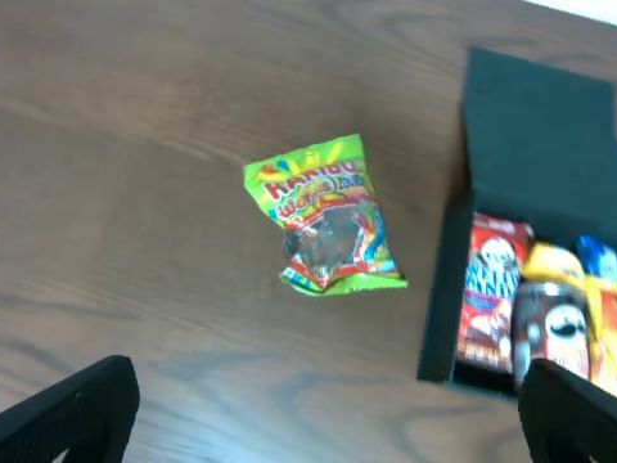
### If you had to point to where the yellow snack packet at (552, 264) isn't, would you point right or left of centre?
left

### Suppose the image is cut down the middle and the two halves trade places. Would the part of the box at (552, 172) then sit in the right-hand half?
no

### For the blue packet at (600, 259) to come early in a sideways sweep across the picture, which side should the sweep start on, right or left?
right

